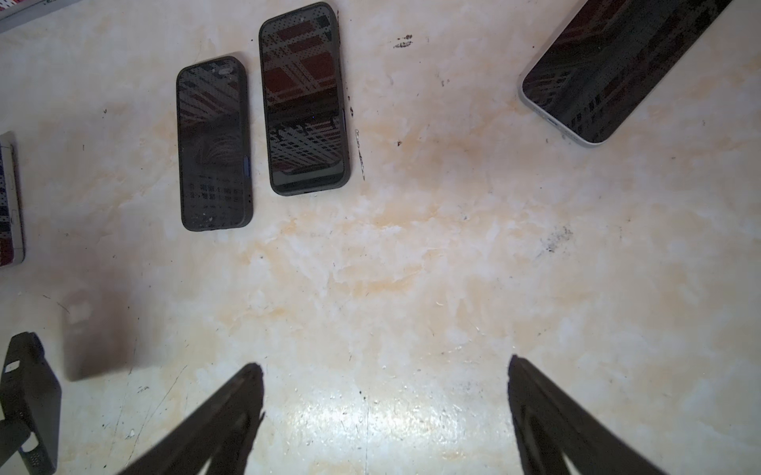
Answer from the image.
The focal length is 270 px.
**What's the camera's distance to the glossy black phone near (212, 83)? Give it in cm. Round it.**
25 cm

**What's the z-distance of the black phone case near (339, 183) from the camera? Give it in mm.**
224 mm

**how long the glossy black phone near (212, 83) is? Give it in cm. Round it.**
15 cm

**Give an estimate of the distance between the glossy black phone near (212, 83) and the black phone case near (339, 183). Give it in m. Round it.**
0.16 m

